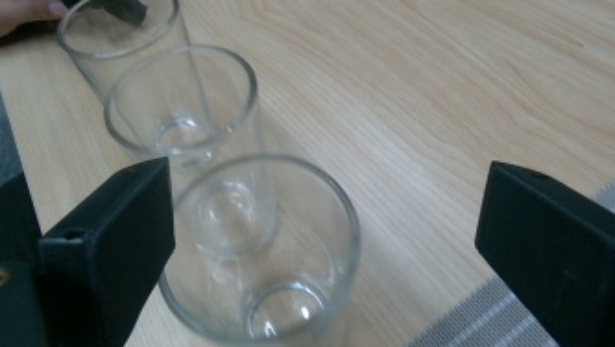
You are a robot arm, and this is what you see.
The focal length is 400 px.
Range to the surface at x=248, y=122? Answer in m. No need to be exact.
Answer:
About 0.15 metres.
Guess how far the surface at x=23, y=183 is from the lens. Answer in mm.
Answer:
Roughly 329 millimetres from the viewpoint.
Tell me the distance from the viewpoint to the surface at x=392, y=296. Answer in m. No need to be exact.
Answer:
Close to 0.22 metres.
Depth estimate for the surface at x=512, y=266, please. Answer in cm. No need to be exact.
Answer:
Looks like 9 centimetres.
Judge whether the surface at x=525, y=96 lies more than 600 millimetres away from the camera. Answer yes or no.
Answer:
No
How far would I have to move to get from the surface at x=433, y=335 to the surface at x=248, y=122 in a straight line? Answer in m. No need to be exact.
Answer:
Somewhere around 0.14 metres.
